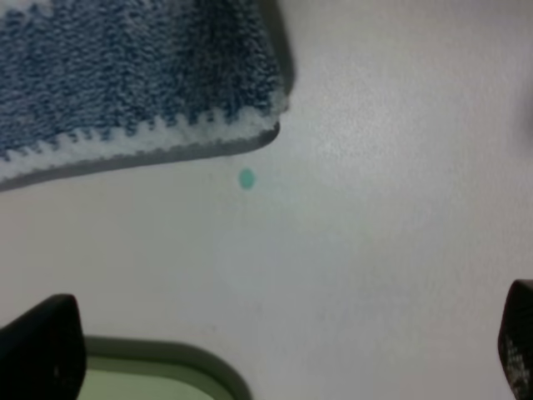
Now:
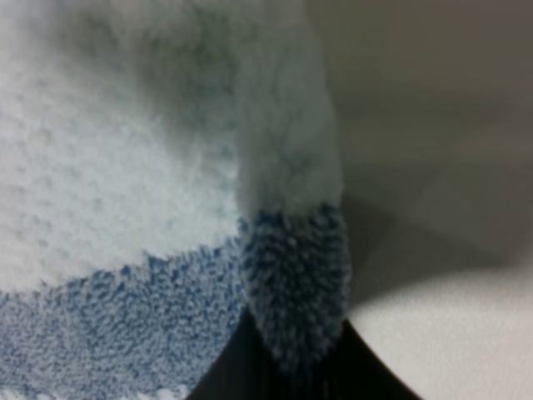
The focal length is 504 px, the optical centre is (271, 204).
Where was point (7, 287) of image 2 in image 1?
out of view
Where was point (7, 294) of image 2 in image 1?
out of view
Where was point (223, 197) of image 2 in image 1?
out of view
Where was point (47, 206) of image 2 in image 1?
out of view
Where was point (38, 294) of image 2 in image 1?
out of view
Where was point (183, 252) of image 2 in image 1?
out of view
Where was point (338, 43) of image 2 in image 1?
out of view
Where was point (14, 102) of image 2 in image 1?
out of view
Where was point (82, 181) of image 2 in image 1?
out of view
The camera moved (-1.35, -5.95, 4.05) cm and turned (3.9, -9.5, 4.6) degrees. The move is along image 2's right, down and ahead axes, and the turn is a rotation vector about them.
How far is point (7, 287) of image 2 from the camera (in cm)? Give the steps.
Match in image 1: out of view, so can't triangulate
Depth ≈ 14.5 cm
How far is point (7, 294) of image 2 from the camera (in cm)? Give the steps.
Match in image 1: out of view, so can't triangulate
Depth ≈ 14.6 cm
